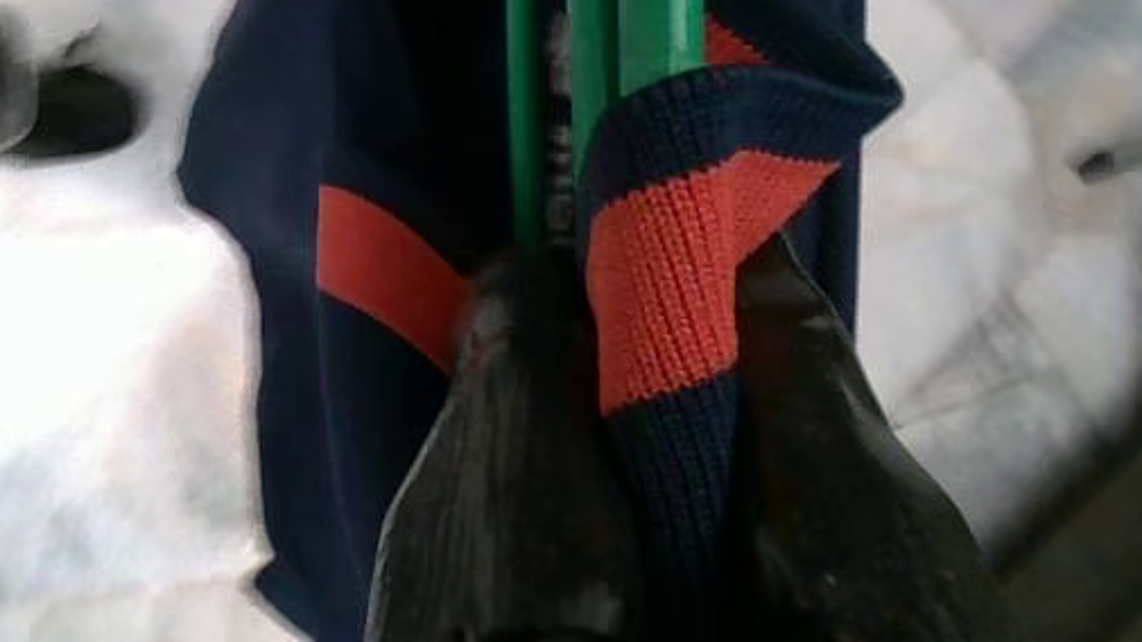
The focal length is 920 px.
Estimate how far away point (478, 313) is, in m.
0.072
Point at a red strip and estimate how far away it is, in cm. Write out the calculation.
Pixel: (381, 267)
Endpoints: (364, 312), (416, 233)
Size in pixels = √((416 - 364)² + (312 - 233)²) = 95 px
Real size ≈ 1.1 cm
Depth = focal length · real size / size in pixels = 920 · 1.1 / 95 = 10.7 cm
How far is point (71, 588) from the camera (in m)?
0.759
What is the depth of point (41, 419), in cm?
72.9
